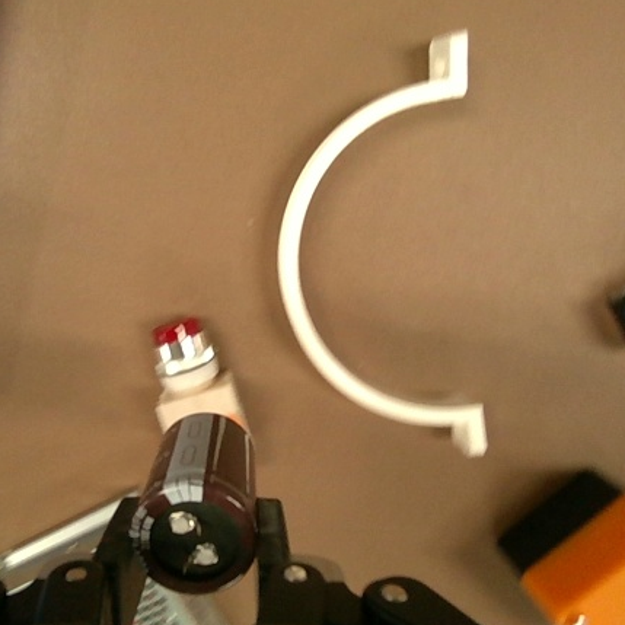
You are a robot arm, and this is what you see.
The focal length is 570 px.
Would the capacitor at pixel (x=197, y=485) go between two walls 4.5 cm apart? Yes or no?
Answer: yes
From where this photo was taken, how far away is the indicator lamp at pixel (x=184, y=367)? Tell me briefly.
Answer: 27.1 cm from the camera.
